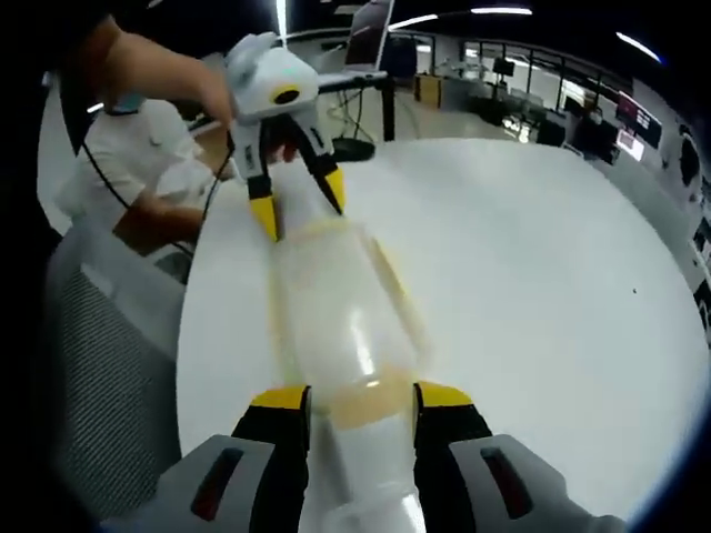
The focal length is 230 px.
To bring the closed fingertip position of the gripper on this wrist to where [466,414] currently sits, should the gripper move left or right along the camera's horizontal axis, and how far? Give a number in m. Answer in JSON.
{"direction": "right", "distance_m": 0.030}

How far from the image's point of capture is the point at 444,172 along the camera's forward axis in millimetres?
346

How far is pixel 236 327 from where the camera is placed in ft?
0.630

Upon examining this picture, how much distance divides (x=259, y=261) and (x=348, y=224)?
109 millimetres

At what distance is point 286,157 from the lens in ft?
0.785

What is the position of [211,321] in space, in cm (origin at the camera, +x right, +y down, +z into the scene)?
(-14.6, 4.7, 19.6)

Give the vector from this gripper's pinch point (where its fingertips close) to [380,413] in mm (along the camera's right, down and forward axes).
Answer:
(4, 42, 15)

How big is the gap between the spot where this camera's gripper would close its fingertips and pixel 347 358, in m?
0.049

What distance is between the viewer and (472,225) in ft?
0.845

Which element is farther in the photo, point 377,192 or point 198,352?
point 377,192

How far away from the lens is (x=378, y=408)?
14.5cm

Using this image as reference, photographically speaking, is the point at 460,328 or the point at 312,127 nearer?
the point at 460,328

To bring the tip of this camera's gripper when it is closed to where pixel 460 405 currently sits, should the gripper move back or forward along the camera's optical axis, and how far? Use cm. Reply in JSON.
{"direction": "back", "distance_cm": 5.0}

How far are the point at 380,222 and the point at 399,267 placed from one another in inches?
2.75

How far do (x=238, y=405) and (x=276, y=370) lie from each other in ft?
0.150

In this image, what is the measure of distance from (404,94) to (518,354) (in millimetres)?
5908

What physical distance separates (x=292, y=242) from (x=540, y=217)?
0.351m

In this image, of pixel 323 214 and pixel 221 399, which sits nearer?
pixel 221 399

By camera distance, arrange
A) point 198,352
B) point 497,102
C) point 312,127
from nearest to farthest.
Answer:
1. point 198,352
2. point 312,127
3. point 497,102

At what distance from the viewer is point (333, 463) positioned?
0.121 metres

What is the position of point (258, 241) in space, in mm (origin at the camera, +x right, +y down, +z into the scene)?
(-121, -39, 263)

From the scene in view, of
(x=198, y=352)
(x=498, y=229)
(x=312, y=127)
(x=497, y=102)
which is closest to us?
(x=198, y=352)

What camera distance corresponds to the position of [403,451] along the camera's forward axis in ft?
0.406

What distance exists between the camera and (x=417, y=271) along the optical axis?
219 mm

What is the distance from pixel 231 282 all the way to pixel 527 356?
0.295 metres

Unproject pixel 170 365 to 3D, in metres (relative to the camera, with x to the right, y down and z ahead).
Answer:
(-0.193, 0.094, 0.170)

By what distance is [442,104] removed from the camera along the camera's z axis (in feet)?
11.268
